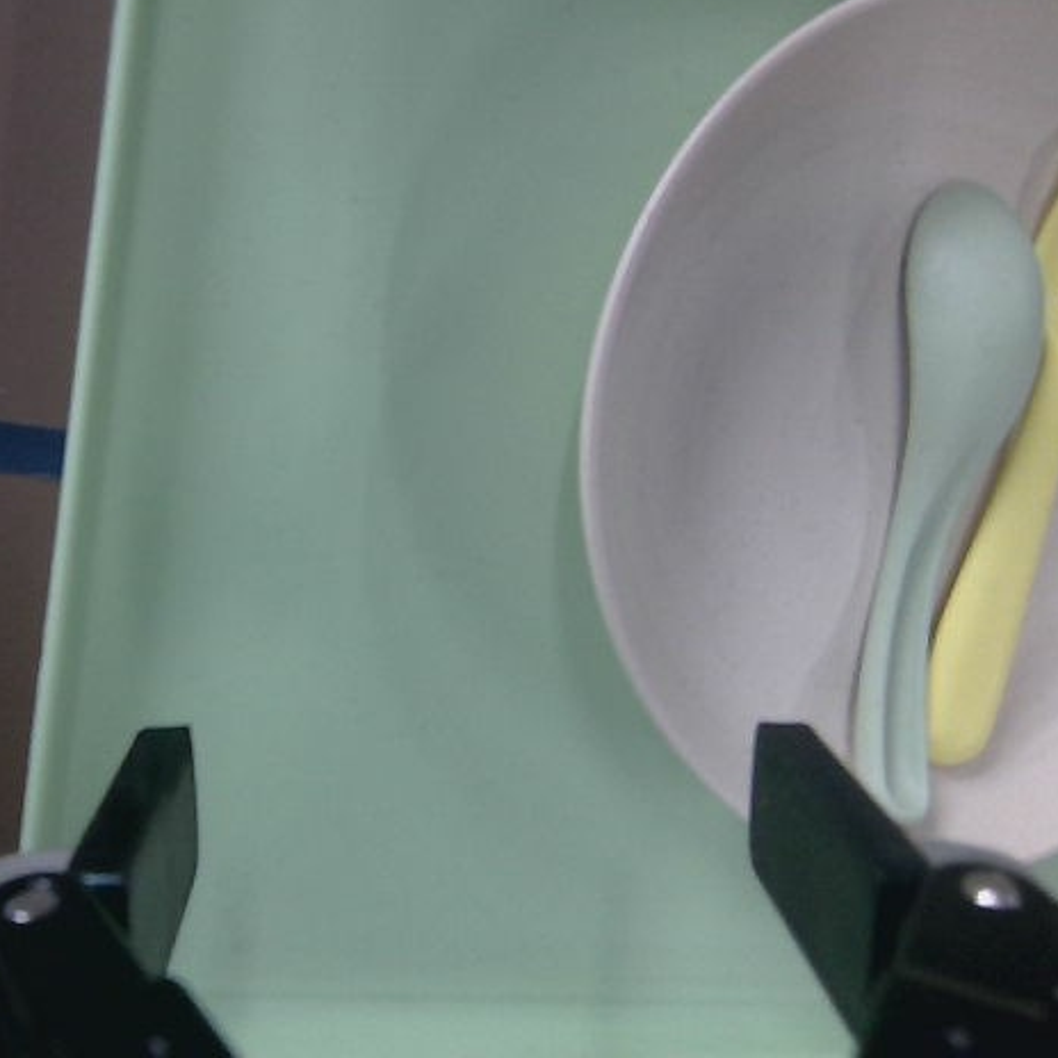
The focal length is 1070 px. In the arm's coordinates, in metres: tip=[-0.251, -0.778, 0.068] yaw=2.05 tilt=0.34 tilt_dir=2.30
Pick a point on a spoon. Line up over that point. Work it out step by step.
Spoon: pixel (972, 272)
Going straight down, the gripper lands at: (358, 661)
Error right in the picture: about 0.125 m
Error up in the picture: about 0.077 m
Picture right, in the arm's axes = (cos(yaw), sin(yaw)) = (cos(2.05), sin(2.05)) = (-0.461, 0.887)
Picture up, in the arm's axes = (-sin(yaw), cos(yaw)) = (-0.887, -0.461)
Move = error right * picture right + error up * picture up = 0.125 * (-0.461, 0.887) + 0.077 * (-0.887, -0.461) = (-0.126, 0.075) m
New position = tip + move = (-0.251, -0.778) + (-0.126, 0.075) = (-0.377, -0.703) m
Distance to move = sqrt((-0.126)^2 + 0.075^2) = 0.147 m
Lined up before moving (within 0.02 m)? 0.147 >= 0.02, so no
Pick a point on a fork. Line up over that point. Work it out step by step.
Fork: pixel (977, 637)
Going straight down, the gripper lands at: (358, 661)
Error right in the picture: about 0.136 m
Error up in the picture: about -0.002 m
Picture right, in the arm's axes = (cos(yaw), sin(yaw)) = (cos(2.05), sin(2.05)) = (-0.461, 0.887)
Picture up, in the arm's axes = (-sin(yaw), cos(yaw)) = (-0.887, -0.461)
Move = error right * picture right + error up * picture up = 0.136 * (-0.461, 0.887) + (-0.002) * (-0.887, -0.461) = (-0.061, 0.122) m
New position = tip + move = (-0.251, -0.778) + (-0.061, 0.122) = (-0.312, -0.656) m
Distance to move = sqrt((-0.061)^2 + 0.122^2) = 0.136 m
Lined up before moving (within 0.02 m)? 0.136 >= 0.02, so no
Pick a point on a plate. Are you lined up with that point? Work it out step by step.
Plate: pixel (749, 379)
Going straight down, the gripper lands at: (358, 661)
Error right in the picture: about 0.081 m
Error up in the picture: about 0.056 m
Picture right, in the arm's axes = (cos(yaw), sin(yaw)) = (cos(2.05), sin(2.05)) = (-0.461, 0.887)
Picture up, in the arm's axes = (-sin(yaw), cos(yaw)) = (-0.887, -0.461)
Move = error right * picture right + error up * picture up = 0.081 * (-0.461, 0.887) + 0.056 * (-0.887, -0.461) = (-0.087, 0.046) m
New position = tip + move = (-0.251, -0.778) + (-0.087, 0.046) = (-0.338, -0.732) m
Distance to move = sqrt((-0.087)^2 + 0.046^2) = 0.098 m
Lined up (within 0.02 m)? 0.098 >= 0.02, so no
